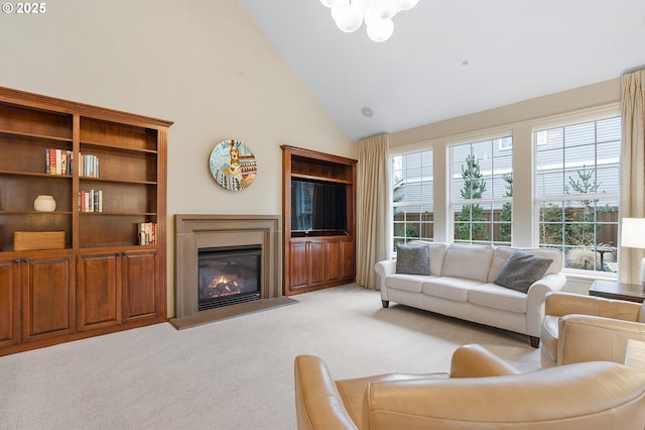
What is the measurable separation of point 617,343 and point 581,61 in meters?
3.09

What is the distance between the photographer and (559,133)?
375 centimetres

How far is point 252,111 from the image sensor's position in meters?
4.52

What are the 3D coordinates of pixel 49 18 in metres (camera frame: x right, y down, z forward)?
(-2.69, -1.93, 3.03)

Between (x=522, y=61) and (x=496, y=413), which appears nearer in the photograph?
(x=496, y=413)

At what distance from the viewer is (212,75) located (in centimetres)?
411

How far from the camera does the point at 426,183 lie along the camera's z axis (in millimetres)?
5027

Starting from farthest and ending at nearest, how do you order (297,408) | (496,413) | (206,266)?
(206,266) > (297,408) > (496,413)

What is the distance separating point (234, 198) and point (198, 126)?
40.8 inches

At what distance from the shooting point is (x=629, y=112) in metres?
3.18

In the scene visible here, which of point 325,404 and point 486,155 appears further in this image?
point 486,155

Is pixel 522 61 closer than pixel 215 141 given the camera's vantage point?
Yes

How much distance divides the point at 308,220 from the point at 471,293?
2.72m

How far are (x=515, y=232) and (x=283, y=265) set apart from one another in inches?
129

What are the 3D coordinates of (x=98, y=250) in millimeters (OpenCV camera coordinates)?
(-2307, 368, 3162)

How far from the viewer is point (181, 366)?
2.52 m

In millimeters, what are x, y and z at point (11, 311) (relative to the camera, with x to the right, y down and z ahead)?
(-2764, 856, 2732)

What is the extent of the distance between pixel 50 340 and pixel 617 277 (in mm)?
5783

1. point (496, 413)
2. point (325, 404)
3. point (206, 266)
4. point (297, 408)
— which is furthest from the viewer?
point (206, 266)

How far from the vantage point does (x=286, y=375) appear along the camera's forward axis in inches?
93.4

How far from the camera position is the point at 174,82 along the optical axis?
3799mm

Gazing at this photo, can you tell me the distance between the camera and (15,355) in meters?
2.71

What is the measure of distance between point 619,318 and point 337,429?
236 centimetres
